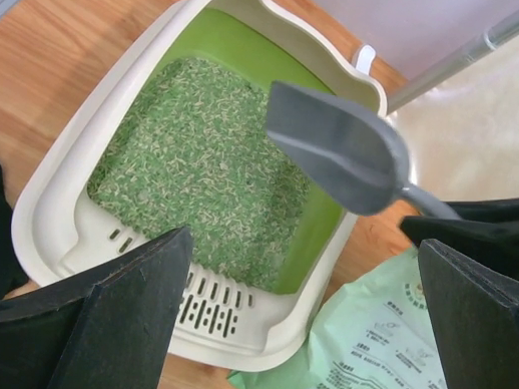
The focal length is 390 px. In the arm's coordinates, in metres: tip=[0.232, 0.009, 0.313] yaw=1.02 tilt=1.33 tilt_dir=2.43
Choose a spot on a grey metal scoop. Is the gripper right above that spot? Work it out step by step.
Grey metal scoop: at (347, 150)
Going straight down, the gripper lands at: (142, 313)
Offset right in the picture ≈ 0.093 m
Offset up in the picture ≈ 0.114 m
Picture right, in the arm's axes = (cos(yaw), sin(yaw)) = (cos(1.02), sin(1.02)) = (0.523, 0.852)
Picture up, in the arm's axes = (-sin(yaw), cos(yaw)) = (-0.852, 0.523)
Move = offset right × picture right + offset up × picture up = 0.093 × (0.523, 0.852) + 0.114 × (-0.852, 0.523) = (-0.048, 0.139) m
New position = tip + move = (0.232, 0.009) + (-0.048, 0.139) = (0.184, 0.148) m
Distance to move = √((-0.048)² + 0.139²) = 0.147 m
Lined up (within 0.02 m)? 0.147 ≥ 0.02, so no
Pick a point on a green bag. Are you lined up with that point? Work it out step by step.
Green bag: at (365, 371)
Going straight down, the gripper lands at: (142, 313)
Offset right in the picture ≈ 0.201 m
Offset up in the picture ≈ -0.048 m
Picture right, in the arm's axes = (cos(yaw), sin(yaw)) = (cos(1.02), sin(1.02)) = (0.523, 0.852)
Picture up, in the arm's axes = (-sin(yaw), cos(yaw)) = (-0.852, 0.523)
Move = offset right × picture right + offset up × picture up = 0.201 × (0.523, 0.852) + (-0.048) × (-0.852, 0.523) = (0.146, 0.146) m
New position = tip + move = (0.232, 0.009) + (0.146, 0.146) = (0.378, 0.155) m
Distance to move = √(0.146² + 0.146²) = 0.206 m
Lined up (within 0.02 m)? 0.206 ≥ 0.02, so no
